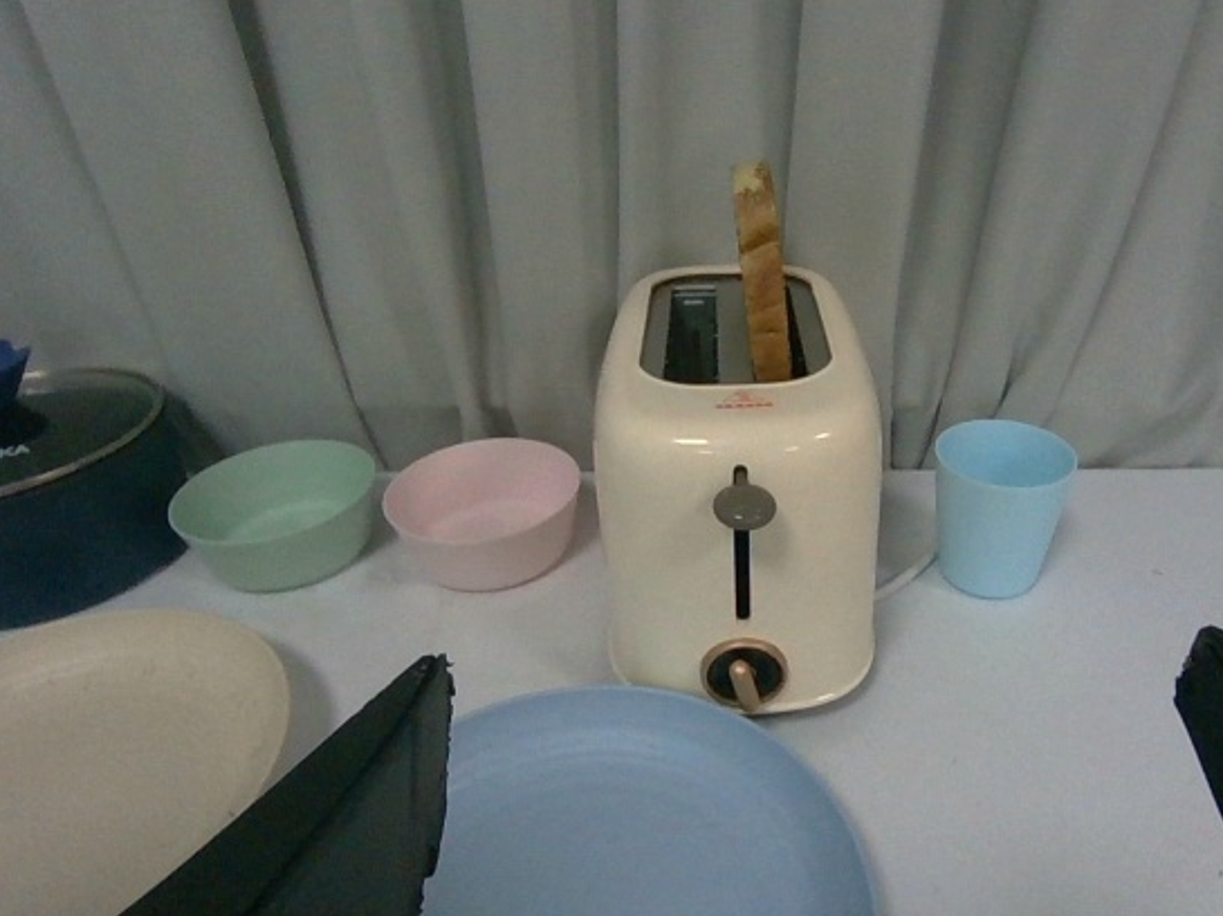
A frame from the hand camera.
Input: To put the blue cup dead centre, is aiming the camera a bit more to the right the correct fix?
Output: yes
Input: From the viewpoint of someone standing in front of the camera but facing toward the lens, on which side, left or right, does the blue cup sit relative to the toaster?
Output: left
